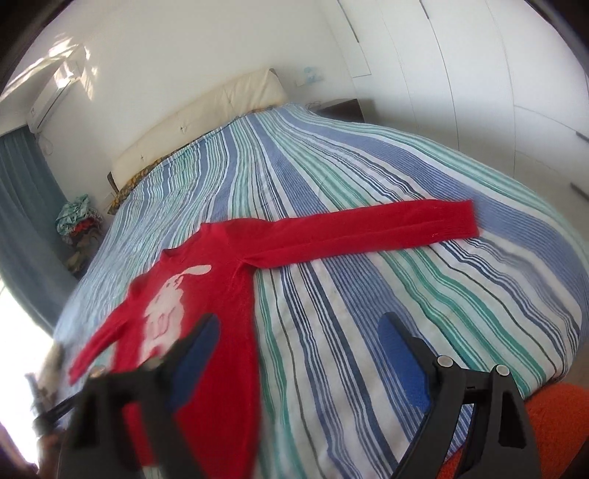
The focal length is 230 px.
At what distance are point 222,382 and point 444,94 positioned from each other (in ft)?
4.768

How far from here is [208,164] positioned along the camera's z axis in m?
1.249

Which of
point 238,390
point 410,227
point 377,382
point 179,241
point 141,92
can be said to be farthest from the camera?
point 141,92

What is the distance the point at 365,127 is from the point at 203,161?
1.114 meters

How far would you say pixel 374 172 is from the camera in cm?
40.1

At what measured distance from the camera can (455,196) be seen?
0.271m

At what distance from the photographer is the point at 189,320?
30.6 centimetres

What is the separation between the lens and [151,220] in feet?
3.307

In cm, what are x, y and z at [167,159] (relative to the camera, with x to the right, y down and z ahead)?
(-100.3, -70.6, 141.3)

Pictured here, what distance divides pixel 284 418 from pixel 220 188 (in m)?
0.738

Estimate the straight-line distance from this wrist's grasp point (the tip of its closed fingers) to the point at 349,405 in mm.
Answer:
104

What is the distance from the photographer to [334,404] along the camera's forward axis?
0.529ft

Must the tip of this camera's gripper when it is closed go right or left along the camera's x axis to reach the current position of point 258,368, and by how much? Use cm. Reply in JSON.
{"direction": "left", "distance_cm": 4.4}

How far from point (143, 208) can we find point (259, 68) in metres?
1.442

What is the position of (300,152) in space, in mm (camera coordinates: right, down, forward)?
(5, -323, 682)

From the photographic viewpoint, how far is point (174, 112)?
141.7 cm

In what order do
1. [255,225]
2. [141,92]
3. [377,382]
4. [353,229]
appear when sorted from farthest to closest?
1. [141,92]
2. [255,225]
3. [353,229]
4. [377,382]

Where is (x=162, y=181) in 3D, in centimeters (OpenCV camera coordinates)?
(-96.5, -50.3, 134.3)

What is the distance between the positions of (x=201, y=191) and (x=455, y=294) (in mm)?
1027

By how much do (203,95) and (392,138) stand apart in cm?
172.9

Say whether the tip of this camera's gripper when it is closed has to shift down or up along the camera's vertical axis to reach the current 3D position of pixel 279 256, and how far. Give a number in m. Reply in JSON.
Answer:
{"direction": "up", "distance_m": 0.031}

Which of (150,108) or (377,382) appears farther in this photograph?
(150,108)

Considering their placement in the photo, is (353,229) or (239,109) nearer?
(353,229)

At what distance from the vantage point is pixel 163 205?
1.074 meters

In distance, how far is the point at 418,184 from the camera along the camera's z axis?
325 mm

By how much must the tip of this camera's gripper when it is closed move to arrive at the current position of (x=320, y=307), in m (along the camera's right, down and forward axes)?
(0.024, 0.026, 0.121)
